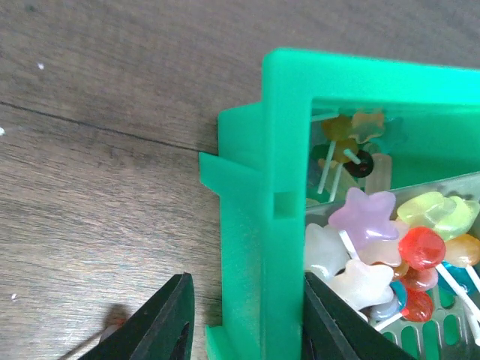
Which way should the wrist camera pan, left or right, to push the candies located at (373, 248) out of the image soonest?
left
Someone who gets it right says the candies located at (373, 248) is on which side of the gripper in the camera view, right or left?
right
